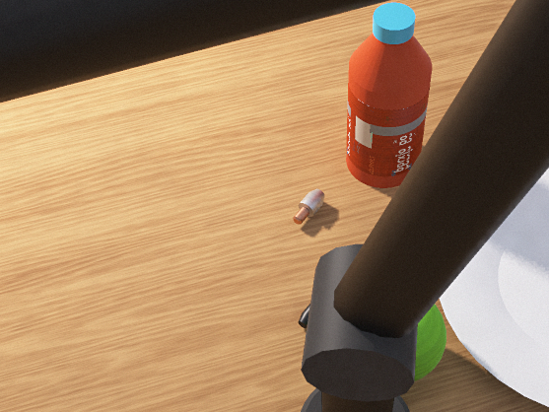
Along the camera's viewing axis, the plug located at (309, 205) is 28 in out.
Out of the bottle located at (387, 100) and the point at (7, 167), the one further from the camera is the point at (7, 167).
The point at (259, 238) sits 28 in from the camera.
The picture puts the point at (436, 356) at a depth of 23 in.
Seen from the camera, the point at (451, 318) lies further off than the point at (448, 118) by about 12 in.
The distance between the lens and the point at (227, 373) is 25 in.
